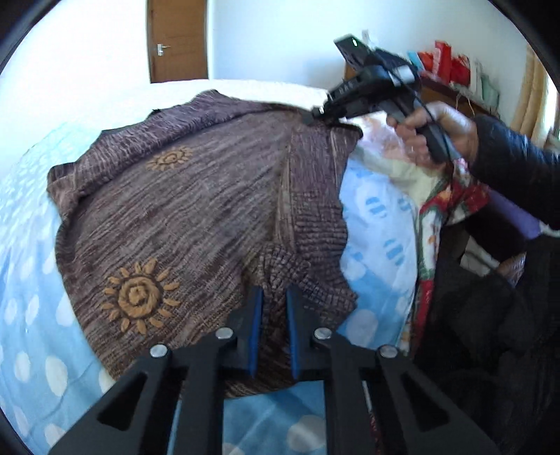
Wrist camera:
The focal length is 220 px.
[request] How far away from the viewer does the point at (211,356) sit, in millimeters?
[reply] 63 millimeters
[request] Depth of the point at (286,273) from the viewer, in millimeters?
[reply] 131 millimeters
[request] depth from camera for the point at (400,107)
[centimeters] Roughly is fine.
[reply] 20 centimeters
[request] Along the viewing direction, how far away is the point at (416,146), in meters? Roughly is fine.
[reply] 0.21 meters
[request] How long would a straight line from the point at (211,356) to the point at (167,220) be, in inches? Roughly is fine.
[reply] 5 inches
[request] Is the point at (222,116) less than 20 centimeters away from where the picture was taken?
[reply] no
